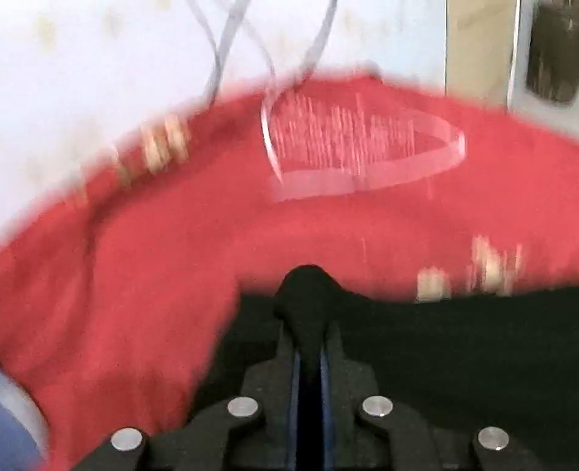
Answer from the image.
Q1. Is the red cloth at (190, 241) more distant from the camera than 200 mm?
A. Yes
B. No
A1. A. Yes

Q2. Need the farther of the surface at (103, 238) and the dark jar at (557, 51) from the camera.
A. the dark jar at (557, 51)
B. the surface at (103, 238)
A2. A. the dark jar at (557, 51)

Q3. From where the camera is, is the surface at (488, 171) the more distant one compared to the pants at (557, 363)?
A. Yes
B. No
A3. A. Yes

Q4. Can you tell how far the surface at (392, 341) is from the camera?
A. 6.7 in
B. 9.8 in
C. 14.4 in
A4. A. 6.7 in

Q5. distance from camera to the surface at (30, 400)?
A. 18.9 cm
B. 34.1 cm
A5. A. 18.9 cm

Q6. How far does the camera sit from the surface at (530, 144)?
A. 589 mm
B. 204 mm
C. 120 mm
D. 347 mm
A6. D. 347 mm

